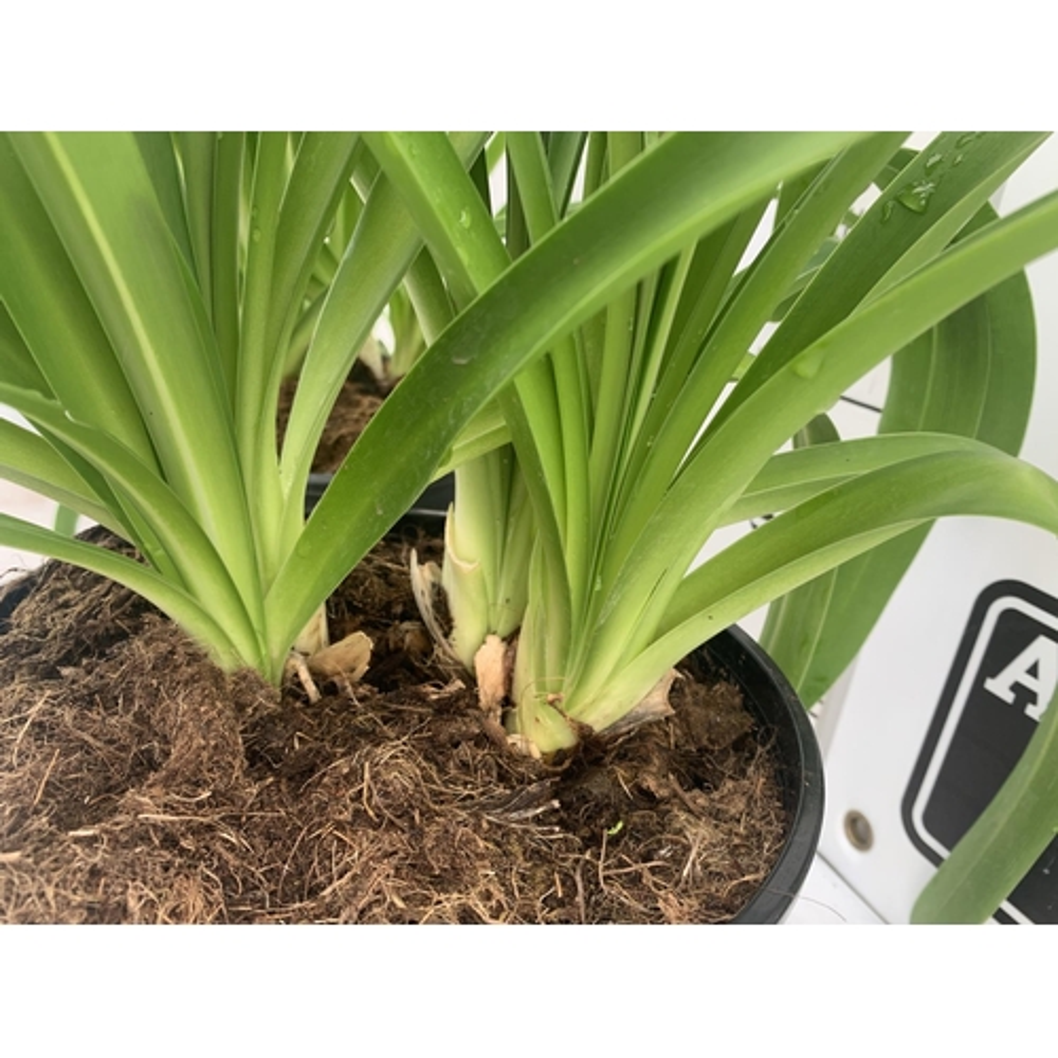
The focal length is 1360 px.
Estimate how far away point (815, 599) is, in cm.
50.7
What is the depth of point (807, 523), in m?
0.40
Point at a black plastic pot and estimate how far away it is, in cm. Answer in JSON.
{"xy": [792, 764], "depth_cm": 42.6}
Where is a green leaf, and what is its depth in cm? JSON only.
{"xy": [527, 329], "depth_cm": 30.1}
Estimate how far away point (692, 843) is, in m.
0.41
